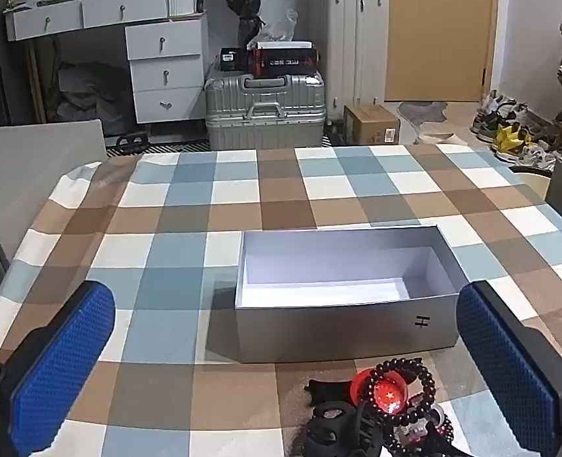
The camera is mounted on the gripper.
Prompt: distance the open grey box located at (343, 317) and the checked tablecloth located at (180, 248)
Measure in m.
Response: 0.225 m

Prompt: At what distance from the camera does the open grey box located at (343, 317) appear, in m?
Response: 0.285 m

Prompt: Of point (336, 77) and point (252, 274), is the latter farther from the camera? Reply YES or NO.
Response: NO

